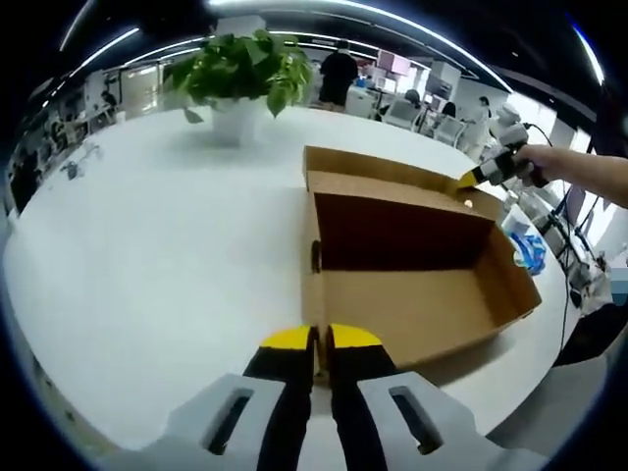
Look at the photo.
**From where this photo was taken, how far away is the potted green plant at <237, 74>?
A: 414 millimeters
B: 288 millimeters
C: 201 millimeters
D: 140 millimeters**
B: 288 millimeters

**Which is nearer to the camera, would you say: the open brown cardboard shoe box at <412, 294> or the spot at <448, 272>?
A: the spot at <448, 272>
B: the open brown cardboard shoe box at <412, 294>**
B: the open brown cardboard shoe box at <412, 294>

**Camera distance of the spot at <183, 182>?
A: 318 millimeters
B: 162 millimeters**
A: 318 millimeters

**What distance is there between the white round table at <146, 255> and the spot at <427, 388>?
A: 212 millimeters
B: 307 millimeters
C: 446 millimeters
D: 646 millimeters**
B: 307 millimeters

**Less than 200 millimeters from the camera: is that where the spot at <459, 187> is?
A: Yes
B: No**
B: No

**Range to the white round table at <146, 255>?
A: 113 millimeters
B: 200 millimeters**
B: 200 millimeters

**In this picture, how far from the camera is the spot at <473, 183>?
A: 1125 millimeters
B: 288 millimeters
C: 146 millimeters
D: 569 millimeters**
B: 288 millimeters

